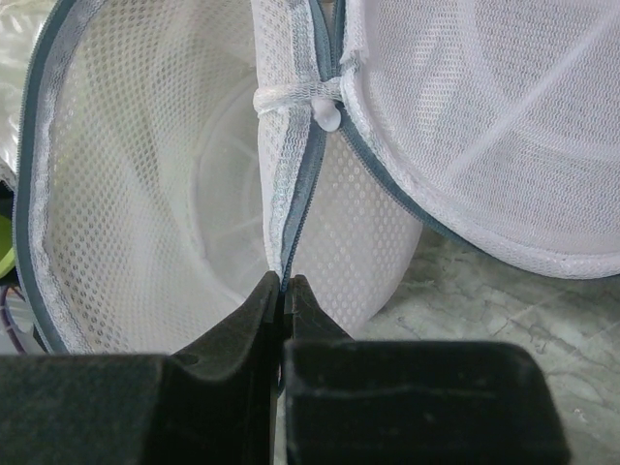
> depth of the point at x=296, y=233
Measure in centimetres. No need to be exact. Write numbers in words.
Fourteen centimetres.
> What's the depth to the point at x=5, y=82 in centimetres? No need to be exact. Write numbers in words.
Thirty centimetres.
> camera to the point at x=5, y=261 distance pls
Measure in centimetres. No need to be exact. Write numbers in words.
Thirty-eight centimetres.
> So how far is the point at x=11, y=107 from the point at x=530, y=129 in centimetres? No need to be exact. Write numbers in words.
Thirty-five centimetres.
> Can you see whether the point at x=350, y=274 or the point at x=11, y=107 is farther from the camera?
The point at x=11, y=107.
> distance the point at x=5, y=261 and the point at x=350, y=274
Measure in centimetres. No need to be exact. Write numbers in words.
Thirty-five centimetres.
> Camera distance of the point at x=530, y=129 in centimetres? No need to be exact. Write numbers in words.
Thirteen centimetres.
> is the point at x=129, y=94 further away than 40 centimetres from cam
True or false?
False.
